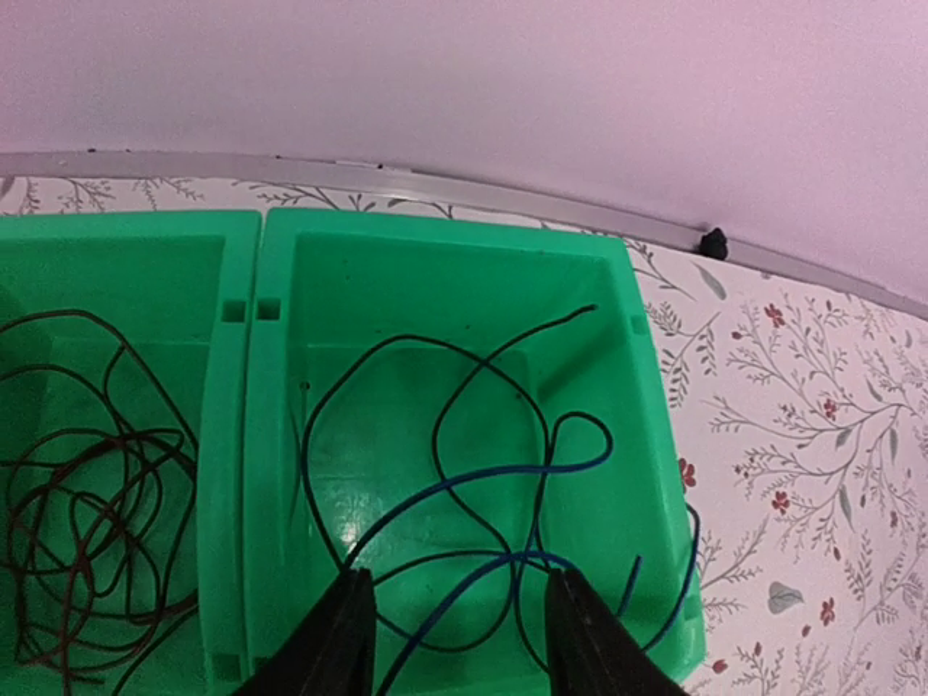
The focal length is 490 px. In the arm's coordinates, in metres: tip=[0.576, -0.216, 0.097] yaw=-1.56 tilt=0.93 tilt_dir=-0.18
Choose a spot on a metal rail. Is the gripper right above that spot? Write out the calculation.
Metal rail: at (479, 196)
Going straight down, the gripper lands at: (403, 579)
Gap right in the picture ≈ 0.037 m
Gap up in the picture ≈ 0.205 m
Picture right, in the arm's axes = (cos(yaw), sin(yaw)) = (cos(-1.56), sin(-1.56)) = (0.011, -1.000)
Picture up, in the arm's axes = (-sin(yaw), cos(yaw)) = (1.000, 0.011)
Move = gap right * picture right + gap up * picture up = 0.037 * (0.011, -1.000) + 0.205 * (1.000, 0.011) = (0.205, -0.035) m
Target = tip + move = (0.576, -0.216) + (0.205, -0.035) = (0.781, -0.251) m
Length of the move = sqrt(0.205^2 + (-0.035)^2) = 0.208 m
Lined up (within 0.02 m)? 0.208 >= 0.02, so no
